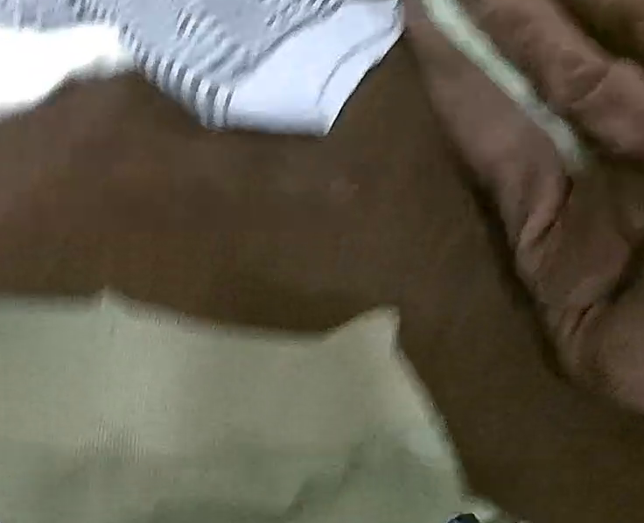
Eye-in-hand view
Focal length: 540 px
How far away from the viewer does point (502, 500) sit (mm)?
231

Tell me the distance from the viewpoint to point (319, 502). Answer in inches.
8.2

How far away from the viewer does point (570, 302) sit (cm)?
27.2

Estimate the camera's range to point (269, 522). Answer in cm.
20.2

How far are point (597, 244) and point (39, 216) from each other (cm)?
35.4

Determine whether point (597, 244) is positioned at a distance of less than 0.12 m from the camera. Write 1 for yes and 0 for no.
0

